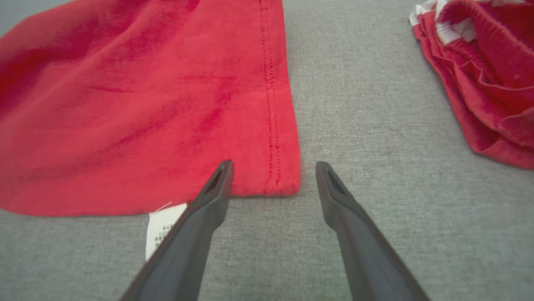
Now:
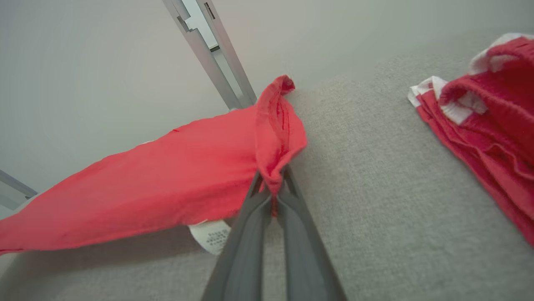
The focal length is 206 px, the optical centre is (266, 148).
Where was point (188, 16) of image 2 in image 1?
out of view
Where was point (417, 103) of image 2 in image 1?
[415, 22]
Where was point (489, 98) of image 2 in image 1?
[482, 17]
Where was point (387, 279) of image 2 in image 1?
[346, 144]
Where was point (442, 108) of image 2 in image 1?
[437, 26]
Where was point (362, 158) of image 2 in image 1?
[351, 56]
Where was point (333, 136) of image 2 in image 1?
[328, 34]
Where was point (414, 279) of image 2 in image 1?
[368, 147]
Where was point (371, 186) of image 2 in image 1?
[353, 78]
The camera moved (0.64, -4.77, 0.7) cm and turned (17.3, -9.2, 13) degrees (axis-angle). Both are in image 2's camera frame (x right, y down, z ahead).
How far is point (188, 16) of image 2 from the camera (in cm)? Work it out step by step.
Same point in image 1: out of view, so can't triangulate
Depth ≈ 47.4 cm
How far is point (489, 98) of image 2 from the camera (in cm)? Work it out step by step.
Same point in image 1: (482, 17)
Lens distortion: too large to triangulate
Depth ≈ 11.5 cm
